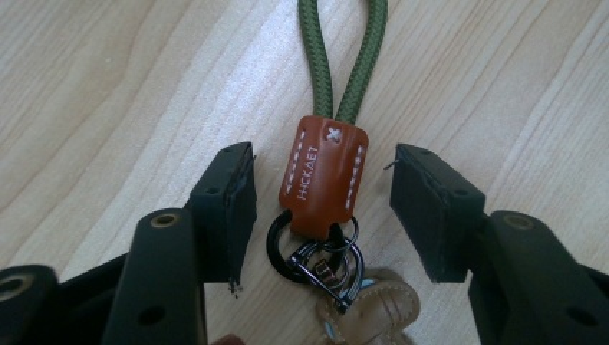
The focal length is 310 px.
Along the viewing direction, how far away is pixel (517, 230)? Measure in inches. Looks like 3 inches.
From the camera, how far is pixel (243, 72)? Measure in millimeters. Around 115 millimeters.
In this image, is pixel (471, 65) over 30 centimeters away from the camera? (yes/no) no
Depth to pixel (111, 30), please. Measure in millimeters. Pixel (111, 30) sits about 112 millimeters away.
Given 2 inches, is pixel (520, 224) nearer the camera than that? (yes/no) no
